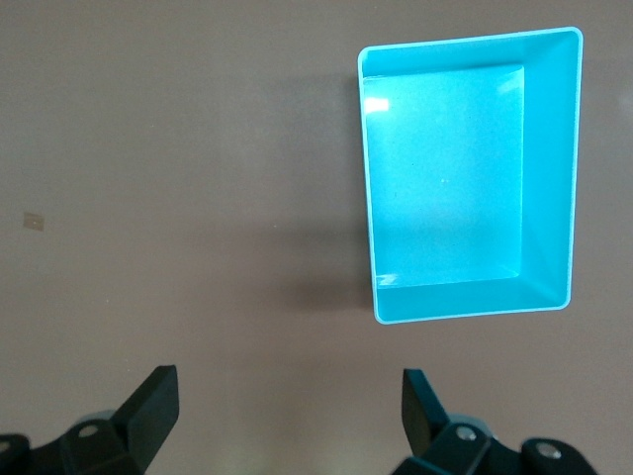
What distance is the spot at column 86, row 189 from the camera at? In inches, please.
Roughly 21.2 in
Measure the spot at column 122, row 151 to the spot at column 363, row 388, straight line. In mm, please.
Roughly 498 mm
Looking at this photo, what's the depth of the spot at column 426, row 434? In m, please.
Roughly 0.116 m
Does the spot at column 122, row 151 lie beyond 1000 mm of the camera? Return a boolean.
False
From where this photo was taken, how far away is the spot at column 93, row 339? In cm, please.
Roughly 58.3 cm
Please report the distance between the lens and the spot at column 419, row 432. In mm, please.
Roughly 123 mm
